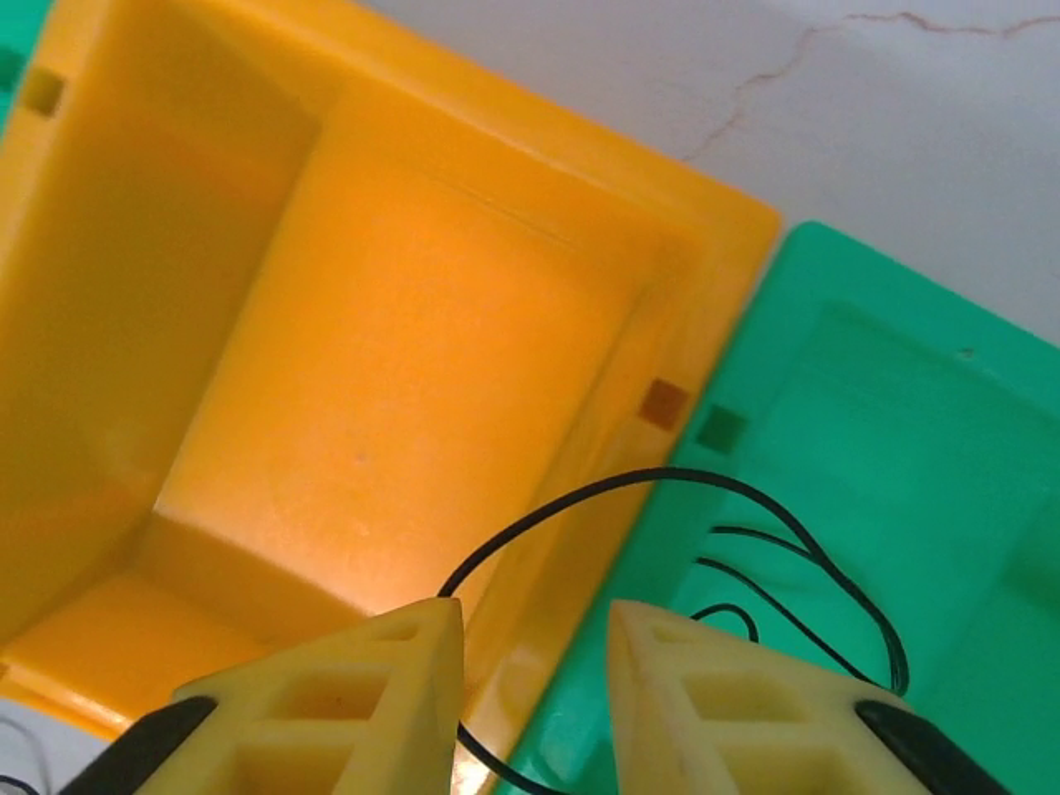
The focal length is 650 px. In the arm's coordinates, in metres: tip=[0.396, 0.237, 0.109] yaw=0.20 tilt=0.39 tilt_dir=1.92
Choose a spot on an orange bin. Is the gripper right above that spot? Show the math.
Orange bin: pixel (381, 332)
Where the gripper would land: (540, 594)
Gap right in the picture ~ -0.048 m
Gap up in the picture ~ 0.044 m
Picture right, in the arm's axes = (cos(yaw), sin(yaw)) = (cos(0.20), sin(0.20)) = (0.980, 0.199)
Picture up, in the arm's axes = (-sin(yaw), cos(yaw)) = (-0.199, 0.980)
Move = gap right * picture right + gap up * picture up = -0.048 * (0.980, 0.199) + 0.044 * (-0.199, 0.980) = (-0.056, 0.034) m
Target = tip + move = (0.396, 0.237) + (-0.056, 0.034) = (0.340, 0.271) m
Length of the move = sqrt((-0.056)**2 + 0.034**2) = 0.066 m
Lined up (within 0.02 m)? 0.066 >= 0.02, so no
